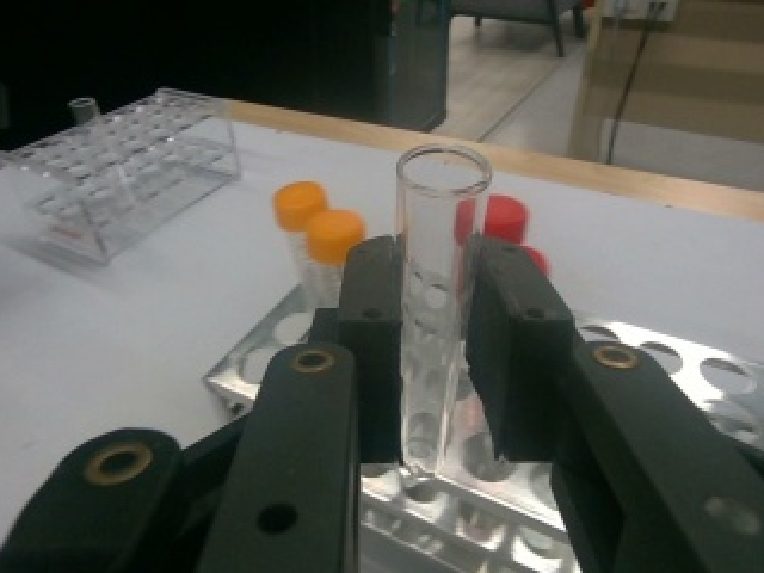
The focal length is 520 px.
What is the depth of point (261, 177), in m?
0.48
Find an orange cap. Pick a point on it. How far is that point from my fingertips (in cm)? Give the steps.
Where the fingertips would meet: pixel (436, 326), depth ≈ 11.2 cm
Orange cap: pixel (335, 232), depth ≈ 17.5 cm
Ahead = object depth - fingertip depth = 17.5 - 11.2 = 6.3 cm
Right of the fingertips ≈ -2.9 cm
Down from the fingertips ≈ -2.7 cm
Total distance = sqrt(ahead^2 + right^2 + down^2) = sqrt(6.3^2 + (-2.9)^2 + (-2.7)^2) = 7.4 cm
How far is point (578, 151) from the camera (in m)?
1.60
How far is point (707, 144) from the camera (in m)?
2.05
